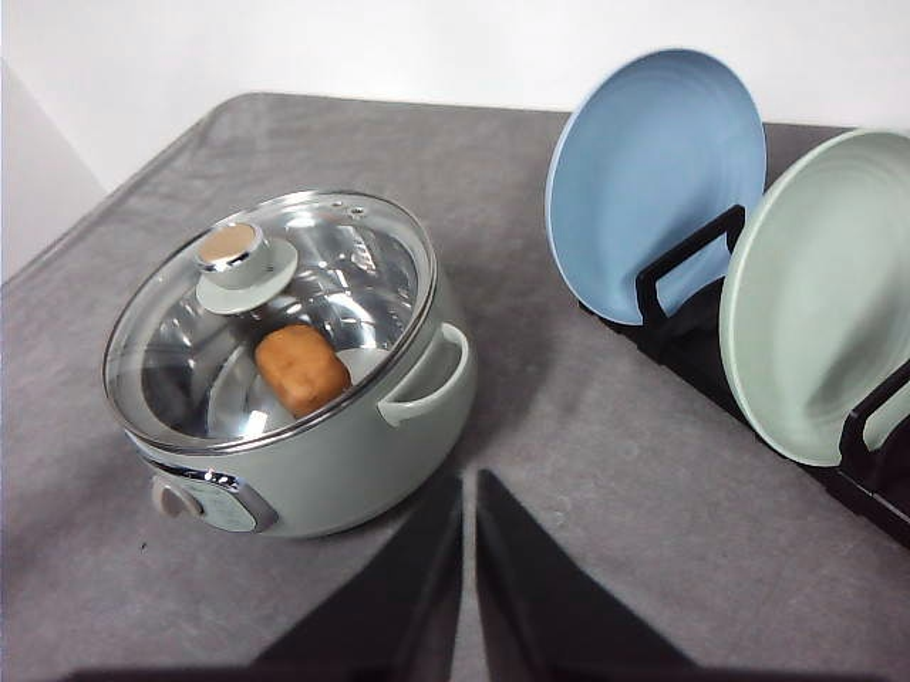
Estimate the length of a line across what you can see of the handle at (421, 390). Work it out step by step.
True size ≈ 7.2 cm
Edge pixels: (394, 425), (466, 335)
Size in pixels = √((466 − 394)² + (425 − 335)²) = 115 px
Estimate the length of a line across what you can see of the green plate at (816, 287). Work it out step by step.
True size ≈ 18.4 cm
Edge pixels: (814, 149), (814, 463)
Size in pixels = 463 − 149 = 314 px
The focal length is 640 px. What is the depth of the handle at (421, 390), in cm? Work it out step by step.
Distance from the camera = focal length × true size ÷ size in pixels = 640 × 7.2 ÷ 115 = 40.1 cm
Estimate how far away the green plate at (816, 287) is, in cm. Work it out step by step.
Distance from the camera = focal length × true size ÷ size in pixels = 640 × 18.4 ÷ 314 = 37.5 cm
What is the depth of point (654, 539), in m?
0.418
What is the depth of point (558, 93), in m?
0.773
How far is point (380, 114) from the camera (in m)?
0.881
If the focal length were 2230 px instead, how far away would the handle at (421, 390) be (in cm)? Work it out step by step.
Distance from the camera = focal length × true size ÷ size in pixels = 2230 × 7.2 ÷ 115 = 139.6 cm
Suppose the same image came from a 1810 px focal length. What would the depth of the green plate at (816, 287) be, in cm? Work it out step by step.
Distance from the camera = focal length × true size ÷ size in pixels = 1810 × 18.4 ÷ 314 = 106.1 cm
